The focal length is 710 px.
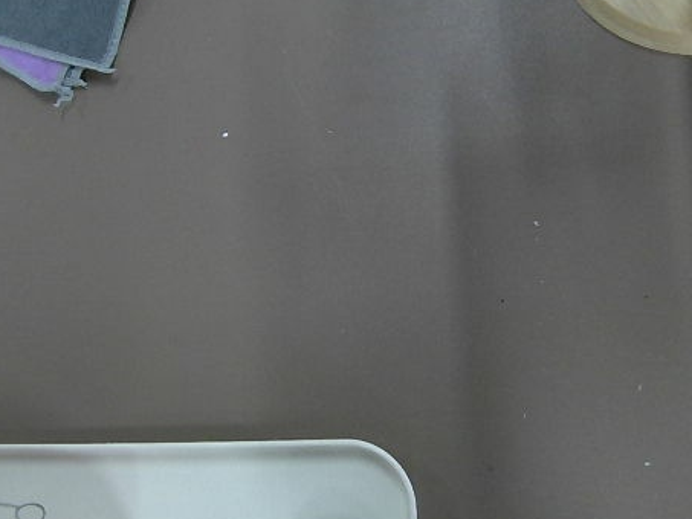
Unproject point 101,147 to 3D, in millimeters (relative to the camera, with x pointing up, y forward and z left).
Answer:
(68, 430, 149)

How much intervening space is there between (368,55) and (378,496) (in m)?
0.242

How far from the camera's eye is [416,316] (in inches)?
14.86

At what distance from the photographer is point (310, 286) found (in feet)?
1.285

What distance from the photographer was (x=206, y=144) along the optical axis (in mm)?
416

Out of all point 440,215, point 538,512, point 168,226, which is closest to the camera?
point 538,512

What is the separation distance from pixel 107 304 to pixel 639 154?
12.02 inches

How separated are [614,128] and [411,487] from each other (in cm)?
21.4

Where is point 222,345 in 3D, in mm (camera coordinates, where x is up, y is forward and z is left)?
(-49, 397, 70)

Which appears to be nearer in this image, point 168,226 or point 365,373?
point 365,373

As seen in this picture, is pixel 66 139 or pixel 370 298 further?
pixel 66 139

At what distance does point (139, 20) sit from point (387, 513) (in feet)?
1.062

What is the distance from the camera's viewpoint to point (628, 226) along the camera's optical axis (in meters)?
0.363

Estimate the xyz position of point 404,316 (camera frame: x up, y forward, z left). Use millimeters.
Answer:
(-31, 379, -31)

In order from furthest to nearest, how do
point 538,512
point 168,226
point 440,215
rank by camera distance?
point 168,226 > point 440,215 > point 538,512

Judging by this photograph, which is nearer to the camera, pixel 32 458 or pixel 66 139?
pixel 32 458

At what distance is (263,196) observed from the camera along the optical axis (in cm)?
40.5

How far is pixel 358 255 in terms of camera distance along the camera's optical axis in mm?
389

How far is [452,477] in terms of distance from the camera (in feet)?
1.187

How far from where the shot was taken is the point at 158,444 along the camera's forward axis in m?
0.390

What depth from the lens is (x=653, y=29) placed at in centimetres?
36.8

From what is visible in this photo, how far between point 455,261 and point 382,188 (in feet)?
0.188

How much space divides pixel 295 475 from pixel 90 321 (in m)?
0.154
